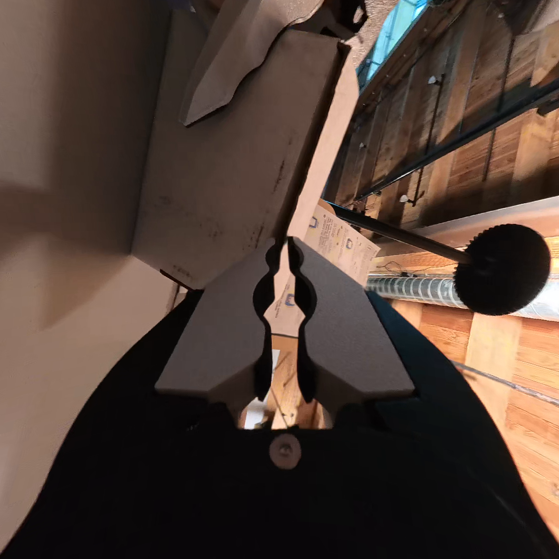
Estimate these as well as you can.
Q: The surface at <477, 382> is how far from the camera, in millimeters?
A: 2376 mm
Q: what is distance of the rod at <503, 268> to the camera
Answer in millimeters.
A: 1102 mm
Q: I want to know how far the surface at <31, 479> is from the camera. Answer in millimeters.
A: 159 mm
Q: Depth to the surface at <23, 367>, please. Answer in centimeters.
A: 11.8 cm
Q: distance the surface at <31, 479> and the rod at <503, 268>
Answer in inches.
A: 56.4 in
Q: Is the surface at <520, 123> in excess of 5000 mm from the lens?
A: no
